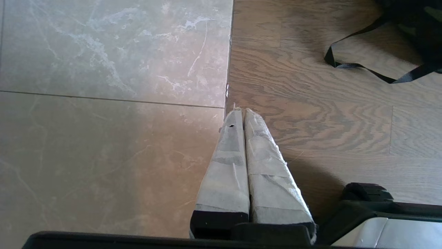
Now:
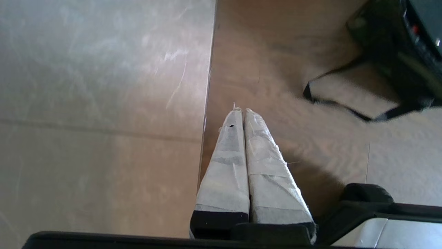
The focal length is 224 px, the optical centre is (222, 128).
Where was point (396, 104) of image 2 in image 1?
[418, 66]
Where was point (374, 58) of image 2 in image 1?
[397, 18]
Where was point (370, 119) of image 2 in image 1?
[392, 82]
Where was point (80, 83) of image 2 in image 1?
[101, 53]
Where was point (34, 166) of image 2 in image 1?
[56, 137]
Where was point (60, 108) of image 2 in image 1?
[81, 78]
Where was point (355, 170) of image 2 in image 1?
[379, 133]
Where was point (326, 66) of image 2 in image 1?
[347, 30]
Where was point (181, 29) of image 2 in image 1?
out of view
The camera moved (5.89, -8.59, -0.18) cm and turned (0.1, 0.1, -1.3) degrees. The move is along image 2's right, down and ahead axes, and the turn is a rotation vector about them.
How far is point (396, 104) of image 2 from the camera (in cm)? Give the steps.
In image 1: (418, 66)
Lens distortion: small
Without the rotation = (418, 66) rotated by (-0.1, -0.1, 1.3) degrees = (419, 71)
Parallax in y = 71 - 104 = -33 px
Pixels from centre = 71 - 128 = -57 px
Depth = (focal length * move down - pixels from centre * move ahead) / parallax = (224 * (-8.59) - (-57) * (-0.18)) / (-33) = (-1924.16 - 10.26) / (-33) = -1934.42 / (-33) = 58.6 cm
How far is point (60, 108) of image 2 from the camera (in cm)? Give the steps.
In image 1: (81, 78)
Lens distortion: small
Without the rotation = (81, 78) rotated by (-0.1, -0.1, 1.3) degrees = (82, 75)
Parallax in y = 75 - 108 = -33 px
Pixels from centre = 75 - 128 = -53 px
Depth = (focal length * move down - pixels from centre * move ahead) / parallax = (224 * (-8.59) - (-53) * (-0.18)) / (-33) = (-1924.16 - 9.54) / (-33) = -1933.7 / (-33) = 58.6 cm
